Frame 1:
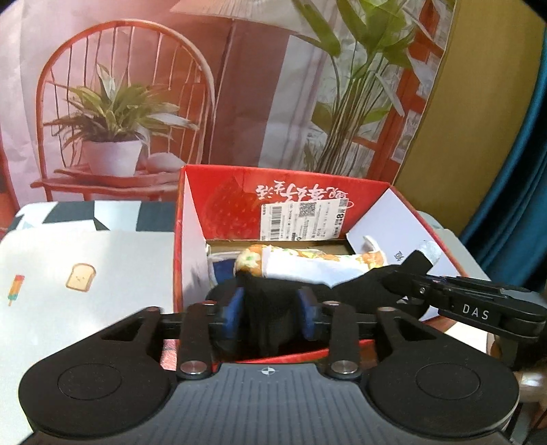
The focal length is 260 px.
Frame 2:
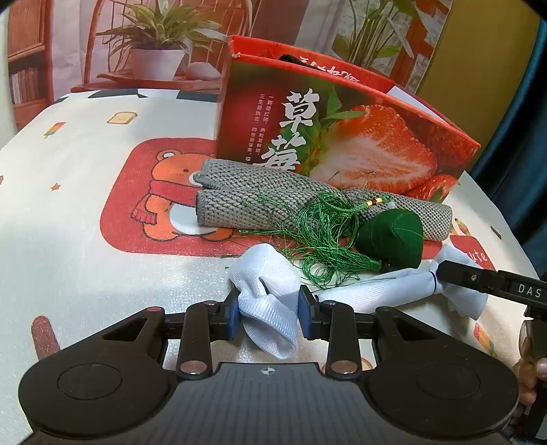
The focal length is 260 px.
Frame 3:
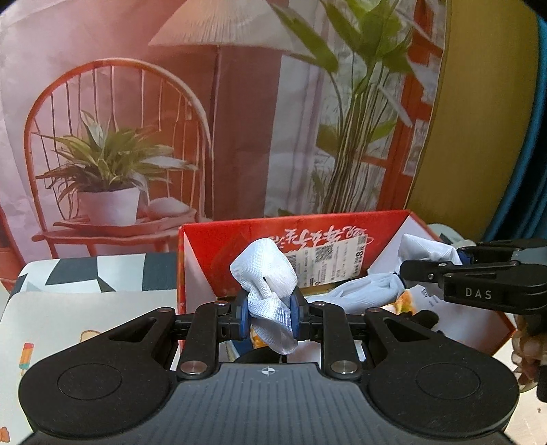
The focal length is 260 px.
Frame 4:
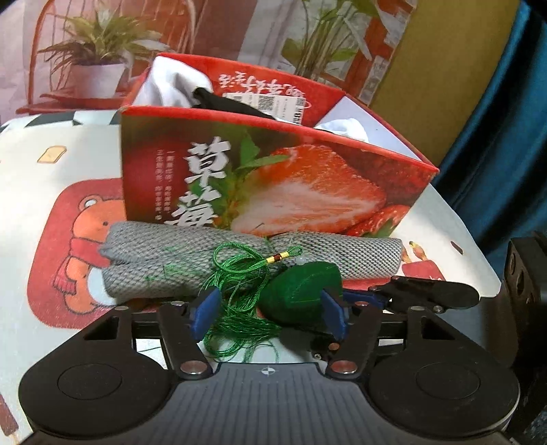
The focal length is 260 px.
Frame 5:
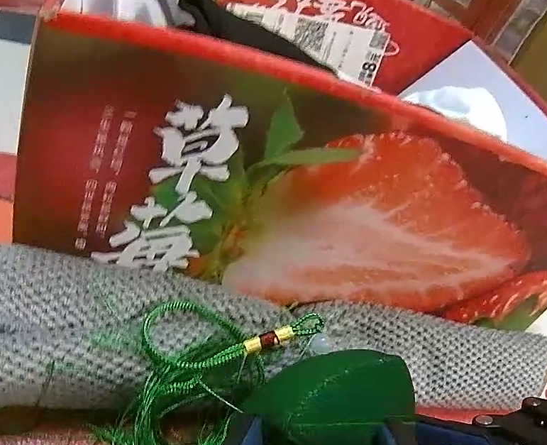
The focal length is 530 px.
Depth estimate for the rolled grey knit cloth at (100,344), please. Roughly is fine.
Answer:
about 7 inches
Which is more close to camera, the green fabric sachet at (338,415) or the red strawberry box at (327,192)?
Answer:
the green fabric sachet
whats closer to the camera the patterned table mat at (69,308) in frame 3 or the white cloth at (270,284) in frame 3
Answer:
the white cloth
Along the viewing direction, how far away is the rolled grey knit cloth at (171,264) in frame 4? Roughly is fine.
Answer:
about 7 inches
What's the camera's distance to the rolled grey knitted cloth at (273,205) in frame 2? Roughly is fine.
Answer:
about 8 inches
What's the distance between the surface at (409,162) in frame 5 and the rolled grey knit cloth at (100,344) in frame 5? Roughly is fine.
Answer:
about 5 inches
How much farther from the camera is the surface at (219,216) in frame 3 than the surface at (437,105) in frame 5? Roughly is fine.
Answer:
9 inches
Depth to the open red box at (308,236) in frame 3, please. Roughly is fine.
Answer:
about 12 inches
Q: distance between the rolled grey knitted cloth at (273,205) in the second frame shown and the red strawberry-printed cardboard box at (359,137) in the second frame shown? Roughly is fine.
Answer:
about 4 inches
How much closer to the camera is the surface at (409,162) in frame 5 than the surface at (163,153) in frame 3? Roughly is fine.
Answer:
9 inches
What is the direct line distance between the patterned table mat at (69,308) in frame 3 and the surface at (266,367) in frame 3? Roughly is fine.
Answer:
about 15 inches
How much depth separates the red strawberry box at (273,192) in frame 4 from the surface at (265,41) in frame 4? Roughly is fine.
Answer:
about 11 inches
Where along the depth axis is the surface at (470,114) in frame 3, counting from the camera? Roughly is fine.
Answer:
about 17 inches
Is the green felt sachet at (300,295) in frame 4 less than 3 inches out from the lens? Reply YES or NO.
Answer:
NO
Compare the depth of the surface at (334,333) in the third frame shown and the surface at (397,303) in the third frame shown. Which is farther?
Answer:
the surface at (397,303) in the third frame shown
